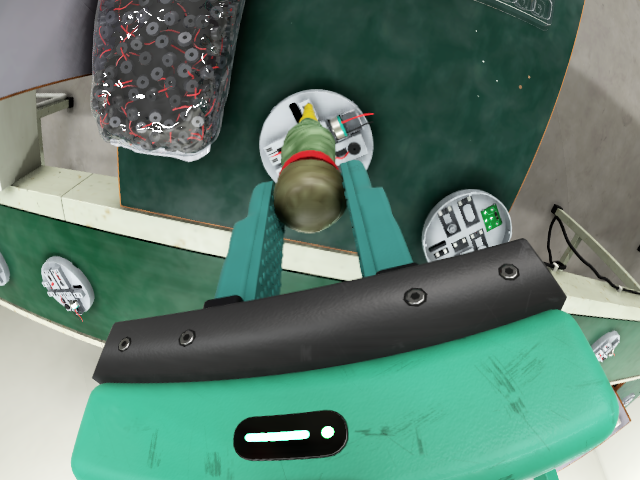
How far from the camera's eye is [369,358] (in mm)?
53

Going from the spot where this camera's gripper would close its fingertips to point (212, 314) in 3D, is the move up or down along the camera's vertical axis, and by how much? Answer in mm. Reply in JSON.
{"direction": "down", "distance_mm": 42}

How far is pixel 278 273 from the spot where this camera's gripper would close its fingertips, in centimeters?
5.1

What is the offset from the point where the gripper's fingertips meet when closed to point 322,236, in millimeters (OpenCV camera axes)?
(7, 20, 278)

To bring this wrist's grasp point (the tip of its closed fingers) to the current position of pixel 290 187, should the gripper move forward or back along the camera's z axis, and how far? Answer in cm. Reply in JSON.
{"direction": "back", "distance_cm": 2.5}

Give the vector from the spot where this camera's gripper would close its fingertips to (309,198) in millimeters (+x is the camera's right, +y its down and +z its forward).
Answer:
(0, 8, -25)

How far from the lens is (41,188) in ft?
1.27

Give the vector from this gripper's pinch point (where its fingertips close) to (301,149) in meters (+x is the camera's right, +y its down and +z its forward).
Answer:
(-0.005, -0.021, 0.005)

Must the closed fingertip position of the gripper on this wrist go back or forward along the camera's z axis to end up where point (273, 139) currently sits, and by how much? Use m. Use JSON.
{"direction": "forward", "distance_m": 0.189}

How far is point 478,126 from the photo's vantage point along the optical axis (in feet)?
1.12

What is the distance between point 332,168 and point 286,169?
20 mm

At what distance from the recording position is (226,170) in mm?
377

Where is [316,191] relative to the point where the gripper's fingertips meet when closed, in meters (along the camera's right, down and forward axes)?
(0.003, 0.005, -0.026)

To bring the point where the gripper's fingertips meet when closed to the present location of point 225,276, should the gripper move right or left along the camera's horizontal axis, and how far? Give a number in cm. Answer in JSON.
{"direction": "left", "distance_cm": 2.6}

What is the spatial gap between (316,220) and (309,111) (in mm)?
149

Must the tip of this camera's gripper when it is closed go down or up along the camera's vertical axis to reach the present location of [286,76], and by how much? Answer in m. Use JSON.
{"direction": "up", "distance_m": 0.156}

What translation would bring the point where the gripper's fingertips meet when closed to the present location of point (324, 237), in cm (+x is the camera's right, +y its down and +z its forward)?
(1.0, 2.1, 27.9)

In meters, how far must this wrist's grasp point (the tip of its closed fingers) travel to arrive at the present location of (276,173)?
0.22

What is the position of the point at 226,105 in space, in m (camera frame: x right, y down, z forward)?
(-0.108, -0.155, 0.333)

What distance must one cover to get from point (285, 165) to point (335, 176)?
0.086ft
